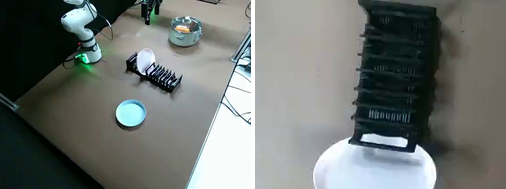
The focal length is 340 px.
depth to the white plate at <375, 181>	21.2 inches
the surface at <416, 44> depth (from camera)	22.1 inches
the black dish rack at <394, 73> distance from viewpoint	22.3 inches
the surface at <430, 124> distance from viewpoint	23.6 inches
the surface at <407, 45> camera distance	22.4 inches
